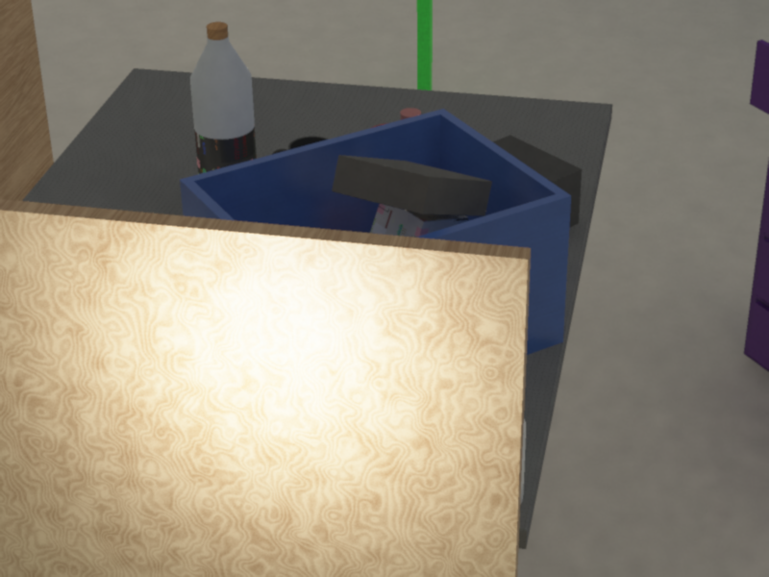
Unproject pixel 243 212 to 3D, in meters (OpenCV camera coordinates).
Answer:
(-0.186, -0.101, 2.074)

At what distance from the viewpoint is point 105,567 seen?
5.427 ft

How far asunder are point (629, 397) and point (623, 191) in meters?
0.866

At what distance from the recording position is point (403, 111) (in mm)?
2270

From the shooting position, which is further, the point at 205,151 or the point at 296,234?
the point at 205,151

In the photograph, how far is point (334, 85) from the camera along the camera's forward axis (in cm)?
278.7

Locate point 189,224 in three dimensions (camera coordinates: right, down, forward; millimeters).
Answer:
(-175, -58, 1413)

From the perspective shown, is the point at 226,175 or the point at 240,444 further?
the point at 226,175

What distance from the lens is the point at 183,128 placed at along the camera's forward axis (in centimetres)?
264.6

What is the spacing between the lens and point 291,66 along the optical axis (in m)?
4.518

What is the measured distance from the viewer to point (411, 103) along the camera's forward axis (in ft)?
8.916

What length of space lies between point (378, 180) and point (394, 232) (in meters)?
0.129

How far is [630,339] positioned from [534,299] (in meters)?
1.320

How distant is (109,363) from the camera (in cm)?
150.8

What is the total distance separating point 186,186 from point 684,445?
1.351m

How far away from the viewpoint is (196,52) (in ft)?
15.146

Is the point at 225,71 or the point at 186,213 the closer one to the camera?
the point at 186,213
